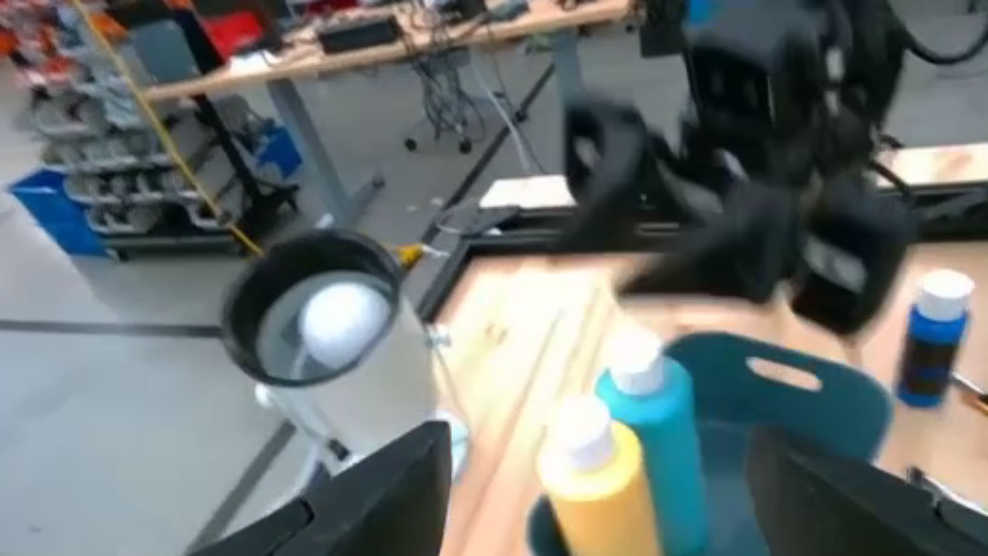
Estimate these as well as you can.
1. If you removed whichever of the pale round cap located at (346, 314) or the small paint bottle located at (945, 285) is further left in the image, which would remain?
the small paint bottle
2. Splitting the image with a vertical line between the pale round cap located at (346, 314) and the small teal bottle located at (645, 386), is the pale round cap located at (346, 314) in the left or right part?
left
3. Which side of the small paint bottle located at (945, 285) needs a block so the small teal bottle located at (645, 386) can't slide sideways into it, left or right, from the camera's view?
left
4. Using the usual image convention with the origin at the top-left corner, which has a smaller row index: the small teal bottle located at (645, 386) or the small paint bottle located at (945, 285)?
the small paint bottle
